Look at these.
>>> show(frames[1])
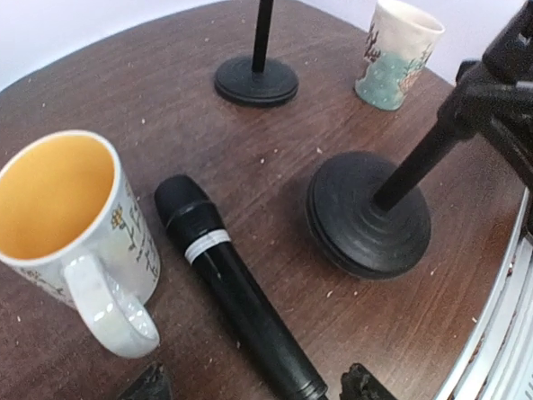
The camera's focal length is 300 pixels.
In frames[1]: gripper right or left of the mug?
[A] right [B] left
[A] right
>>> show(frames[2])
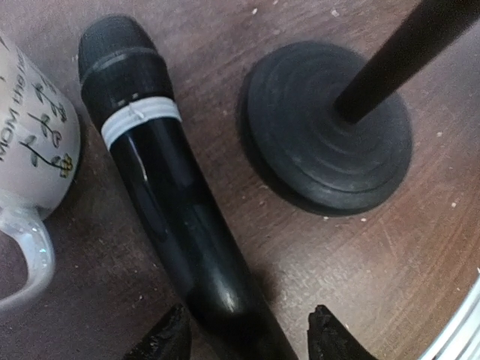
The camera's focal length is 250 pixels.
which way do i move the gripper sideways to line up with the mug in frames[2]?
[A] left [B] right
[A] left
